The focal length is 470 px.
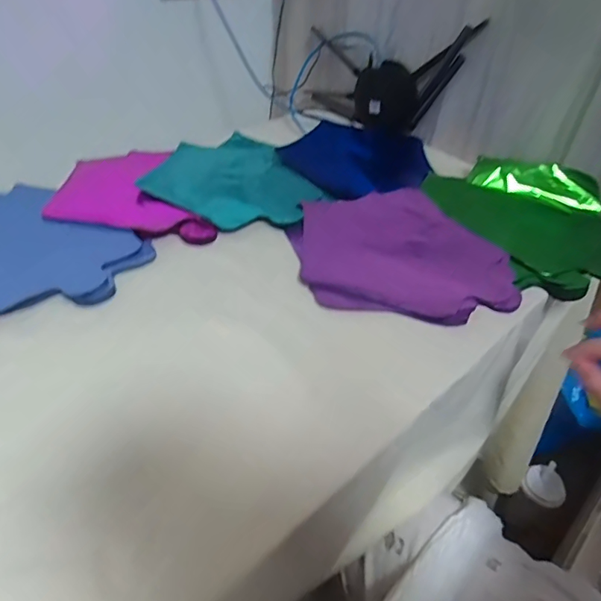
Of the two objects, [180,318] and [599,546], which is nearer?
[180,318]

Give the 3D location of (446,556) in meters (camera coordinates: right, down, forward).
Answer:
(0.152, 0.267, 0.486)

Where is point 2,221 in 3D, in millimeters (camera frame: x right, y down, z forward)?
(-363, -97, 569)

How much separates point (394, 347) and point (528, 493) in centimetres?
78.6

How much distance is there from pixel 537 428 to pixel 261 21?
949mm

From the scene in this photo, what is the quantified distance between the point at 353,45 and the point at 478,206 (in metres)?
0.35

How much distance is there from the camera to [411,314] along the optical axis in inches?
18.96

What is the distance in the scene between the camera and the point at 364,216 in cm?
60.1

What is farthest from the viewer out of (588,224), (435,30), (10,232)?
(435,30)

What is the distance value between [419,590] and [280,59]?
906 mm

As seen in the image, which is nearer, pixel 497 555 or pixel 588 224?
pixel 497 555

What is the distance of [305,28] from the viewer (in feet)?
2.86

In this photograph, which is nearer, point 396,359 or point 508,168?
point 396,359

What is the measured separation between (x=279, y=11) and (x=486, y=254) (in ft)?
2.11

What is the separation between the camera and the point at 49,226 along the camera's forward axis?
1.831 feet

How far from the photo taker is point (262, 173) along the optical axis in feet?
2.21

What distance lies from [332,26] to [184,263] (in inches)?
22.86

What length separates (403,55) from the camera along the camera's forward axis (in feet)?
2.57

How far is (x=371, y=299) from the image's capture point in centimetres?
49.7

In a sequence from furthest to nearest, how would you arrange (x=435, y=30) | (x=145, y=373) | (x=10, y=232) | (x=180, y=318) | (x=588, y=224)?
1. (x=435, y=30)
2. (x=588, y=224)
3. (x=10, y=232)
4. (x=180, y=318)
5. (x=145, y=373)

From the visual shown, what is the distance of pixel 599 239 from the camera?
2.062 ft

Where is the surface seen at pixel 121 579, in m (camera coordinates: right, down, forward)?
(-0.113, 0.175, 0.294)

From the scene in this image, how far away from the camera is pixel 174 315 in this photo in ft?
1.54
